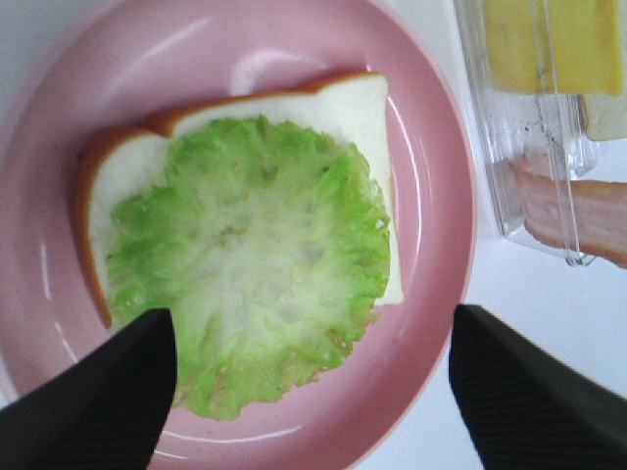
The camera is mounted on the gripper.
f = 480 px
Prompt: What's the lateral misalignment of the orange crust at pixel x=162, y=122 relative to the jaws (cm)? Return JSON. Use signs: + is right.
Response: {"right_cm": -5.0}

Prompt: 3 centimeters forward along the gripper axis — would that still leave it short of the plate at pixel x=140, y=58? Return JSON.
Response: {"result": true}

Prompt: Give me the side offset to the plate, measured from the fingertips. Use cm. Return JSON. Count right as positive.
Response: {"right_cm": -5.8}

Prompt: Looking at the image, how far left or right of the fingertips is the bread slice at pixel x=122, y=164 (cm)? Return JSON. Positive means right.
Response: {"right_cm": -6.0}

